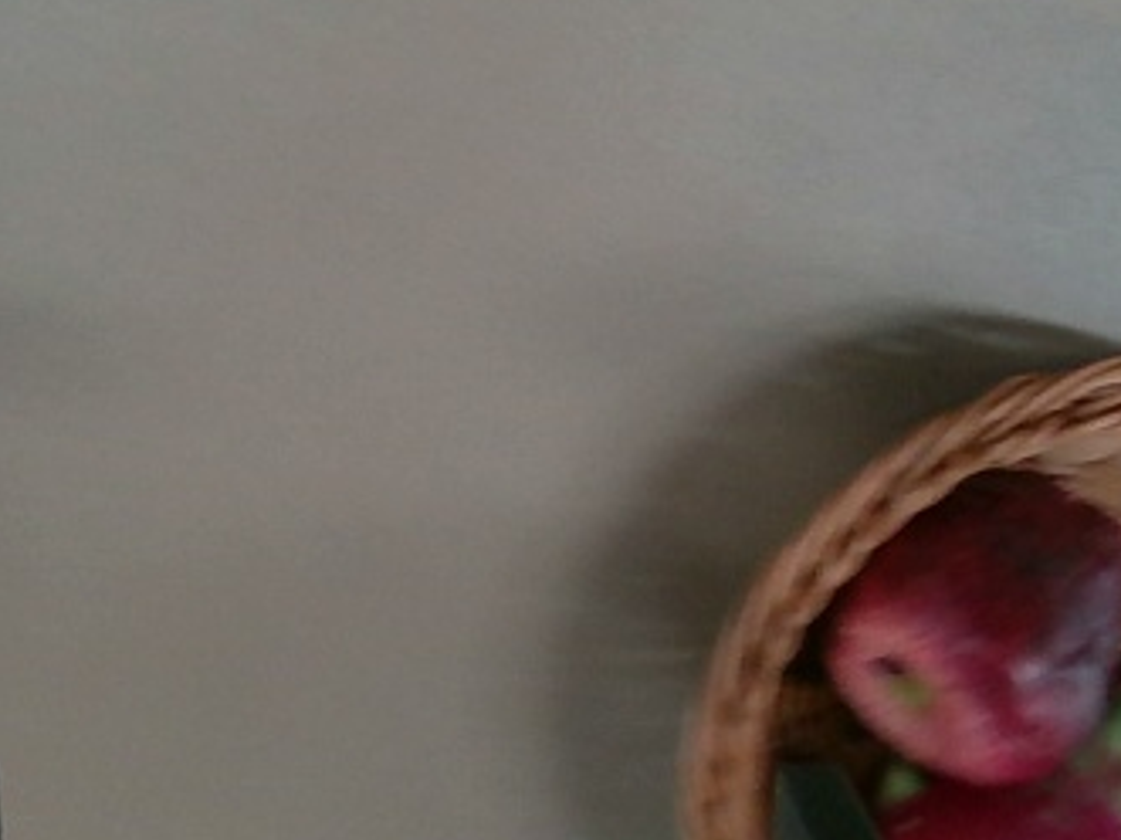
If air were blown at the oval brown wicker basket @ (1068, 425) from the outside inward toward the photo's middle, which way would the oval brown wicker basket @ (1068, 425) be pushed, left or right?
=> left
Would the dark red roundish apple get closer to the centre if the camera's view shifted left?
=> no
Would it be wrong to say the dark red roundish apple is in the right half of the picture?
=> no
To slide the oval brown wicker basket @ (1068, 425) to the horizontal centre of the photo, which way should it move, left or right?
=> left
